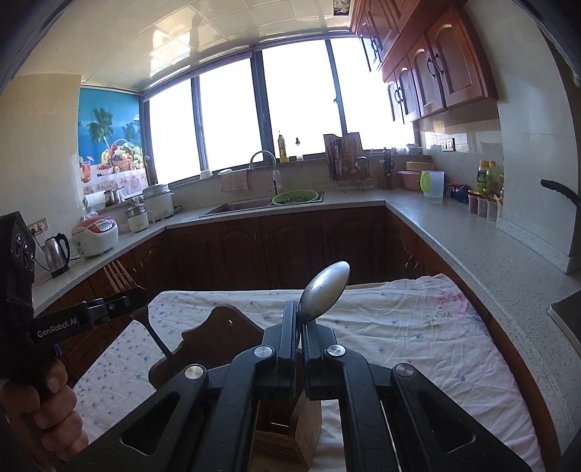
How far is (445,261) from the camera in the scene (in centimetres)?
48.5

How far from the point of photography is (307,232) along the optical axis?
126.1 cm

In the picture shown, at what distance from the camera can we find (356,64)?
1408 mm

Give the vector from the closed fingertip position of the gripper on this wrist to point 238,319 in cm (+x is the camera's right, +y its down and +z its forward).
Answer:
(-4.6, 2.0, 4.1)

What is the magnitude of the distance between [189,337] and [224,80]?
2.28 metres

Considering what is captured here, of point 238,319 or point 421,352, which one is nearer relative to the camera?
point 238,319

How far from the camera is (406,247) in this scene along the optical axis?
2.769 ft

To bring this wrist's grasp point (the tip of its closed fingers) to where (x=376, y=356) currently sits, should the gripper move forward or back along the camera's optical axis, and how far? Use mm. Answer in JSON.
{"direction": "forward", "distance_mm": 174}

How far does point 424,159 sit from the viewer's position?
1.47 meters

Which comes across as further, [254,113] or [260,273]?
[254,113]

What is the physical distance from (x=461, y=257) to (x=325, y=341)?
0.51 metres

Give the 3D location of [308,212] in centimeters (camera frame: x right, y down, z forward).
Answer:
(7.4, -20.3, 121.7)

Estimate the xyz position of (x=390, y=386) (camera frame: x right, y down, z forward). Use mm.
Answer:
(33, 47, 62)

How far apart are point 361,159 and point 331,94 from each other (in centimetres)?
75.6

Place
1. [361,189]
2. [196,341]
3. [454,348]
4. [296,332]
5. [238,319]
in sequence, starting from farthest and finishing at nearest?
[361,189], [454,348], [196,341], [238,319], [296,332]

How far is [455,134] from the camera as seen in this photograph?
1.00 m

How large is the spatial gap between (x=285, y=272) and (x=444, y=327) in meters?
1.10

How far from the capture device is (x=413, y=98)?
3.088ft

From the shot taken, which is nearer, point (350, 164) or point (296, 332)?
point (296, 332)

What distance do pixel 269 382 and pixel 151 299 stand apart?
1.47 metres

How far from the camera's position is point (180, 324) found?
1.434 ft

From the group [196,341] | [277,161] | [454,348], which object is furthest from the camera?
[277,161]

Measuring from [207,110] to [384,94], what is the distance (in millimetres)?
1615

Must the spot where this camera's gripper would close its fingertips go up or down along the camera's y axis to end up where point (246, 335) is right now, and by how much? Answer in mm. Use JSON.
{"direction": "down", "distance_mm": 34}

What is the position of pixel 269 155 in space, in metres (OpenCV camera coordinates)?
(-0.198, -0.722, 1.615)

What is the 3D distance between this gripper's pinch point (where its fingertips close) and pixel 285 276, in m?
1.26

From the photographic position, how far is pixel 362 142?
5.482ft
